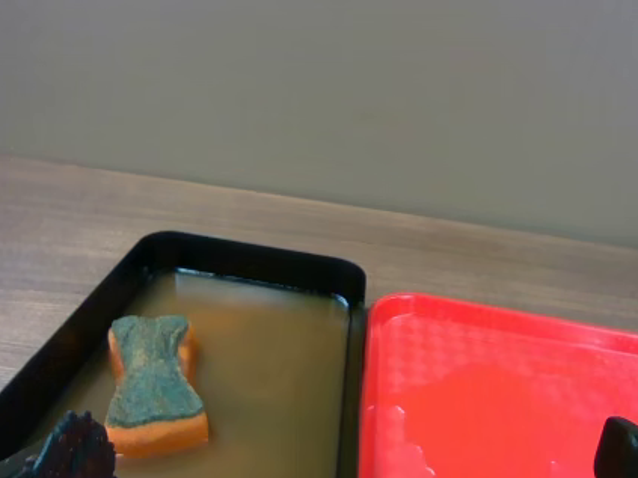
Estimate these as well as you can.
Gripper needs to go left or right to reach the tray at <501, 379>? right
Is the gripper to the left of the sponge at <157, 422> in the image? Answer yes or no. no
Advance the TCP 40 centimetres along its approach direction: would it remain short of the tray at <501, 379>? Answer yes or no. no
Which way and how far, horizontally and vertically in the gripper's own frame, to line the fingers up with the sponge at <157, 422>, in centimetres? left 10.4 centimetres, down 11.4 centimetres
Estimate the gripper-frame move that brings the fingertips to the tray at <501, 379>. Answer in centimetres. right 11.4 centimetres, down 16.7 centimetres, forward 23.2 centimetres
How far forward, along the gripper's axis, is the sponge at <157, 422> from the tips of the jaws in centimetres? 12.7 centimetres
